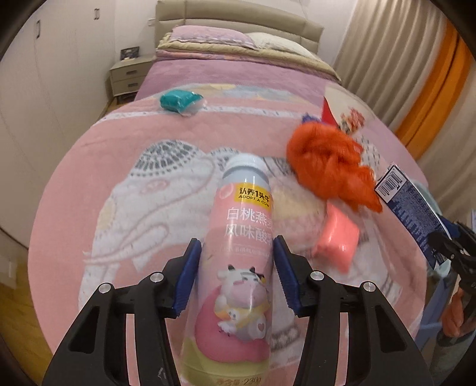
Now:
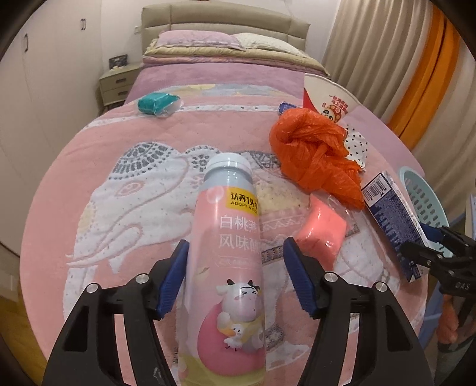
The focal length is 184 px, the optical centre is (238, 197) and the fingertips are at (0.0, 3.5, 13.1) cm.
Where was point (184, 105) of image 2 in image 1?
[207, 104]
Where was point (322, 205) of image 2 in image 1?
[338, 212]
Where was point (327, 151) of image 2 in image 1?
[339, 160]
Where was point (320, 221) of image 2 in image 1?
[336, 228]
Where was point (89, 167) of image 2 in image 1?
[109, 162]
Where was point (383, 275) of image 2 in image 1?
[387, 280]
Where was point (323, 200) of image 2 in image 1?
[338, 207]
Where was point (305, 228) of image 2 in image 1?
[323, 234]
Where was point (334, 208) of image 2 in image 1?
[348, 216]
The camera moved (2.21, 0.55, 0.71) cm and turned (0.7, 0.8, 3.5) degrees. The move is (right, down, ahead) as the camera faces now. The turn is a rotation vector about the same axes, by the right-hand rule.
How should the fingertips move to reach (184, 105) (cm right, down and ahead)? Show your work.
Match in image 1: (207, 104)
Lens distortion: too large to triangulate
Depth ≈ 24.4 cm
Right of the camera ≈ -8.2 cm
Down from the camera ≈ -14.0 cm
From the fingertips = (right, down, depth) - fingertips = (-8.2, -14.0, 24.4) - (0.0, 3.5, 13.1) = (-8.2, -17.5, 11.3) cm
If I closed now, would that point be between the fingertips? no
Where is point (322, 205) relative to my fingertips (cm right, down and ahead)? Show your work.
Match in image 1: (338, 212)
Lens distortion: too large to triangulate
Depth ≈ 15.4 cm
Right of the camera ≈ 7.6 cm
Down from the camera ≈ 0.8 cm
From the fingertips = (right, down, depth) - fingertips = (7.6, 0.8, 15.4) - (0.0, 3.5, 13.1) = (7.6, -2.7, 2.3) cm
If I closed now, would that point be between the fingertips? no
